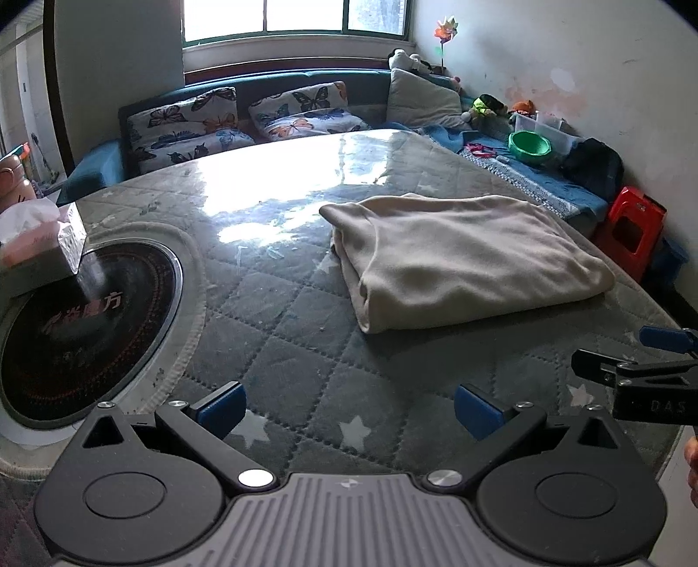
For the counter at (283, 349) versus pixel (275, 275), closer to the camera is the counter at (283, 349).
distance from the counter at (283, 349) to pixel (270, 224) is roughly 168 millimeters
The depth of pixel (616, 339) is 230 millimeters.
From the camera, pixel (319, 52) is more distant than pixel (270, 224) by 1700 millimeters.
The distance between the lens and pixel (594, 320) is 247 millimeters.
